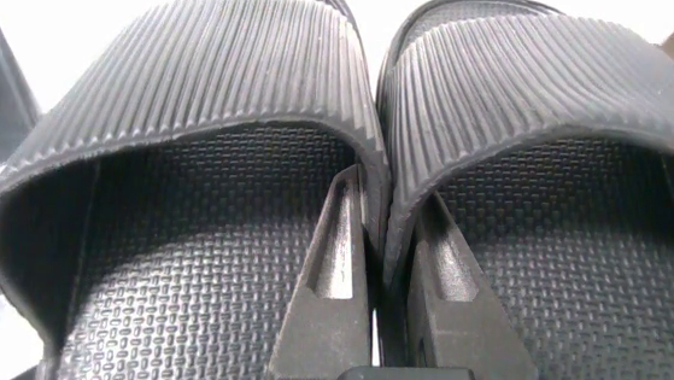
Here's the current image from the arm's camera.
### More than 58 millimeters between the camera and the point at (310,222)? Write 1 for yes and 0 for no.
1

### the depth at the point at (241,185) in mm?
131 millimeters

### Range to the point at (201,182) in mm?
129 millimeters

